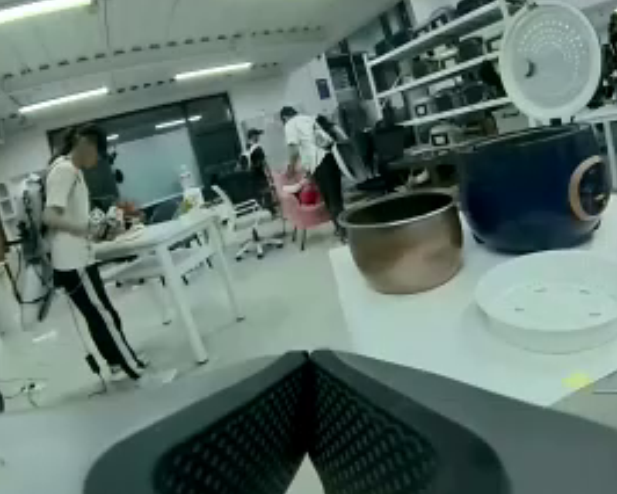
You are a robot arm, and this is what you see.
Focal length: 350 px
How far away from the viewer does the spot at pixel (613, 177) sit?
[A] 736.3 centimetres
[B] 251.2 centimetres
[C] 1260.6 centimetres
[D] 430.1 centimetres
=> B
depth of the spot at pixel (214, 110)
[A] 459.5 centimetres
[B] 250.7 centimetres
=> A
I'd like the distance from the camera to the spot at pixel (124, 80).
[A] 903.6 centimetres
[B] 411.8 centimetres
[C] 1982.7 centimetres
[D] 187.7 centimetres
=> B
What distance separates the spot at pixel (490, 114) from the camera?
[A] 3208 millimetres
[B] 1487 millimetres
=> A
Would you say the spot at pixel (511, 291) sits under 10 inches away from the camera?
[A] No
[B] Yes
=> A
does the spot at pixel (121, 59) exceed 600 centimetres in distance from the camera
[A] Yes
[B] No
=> B
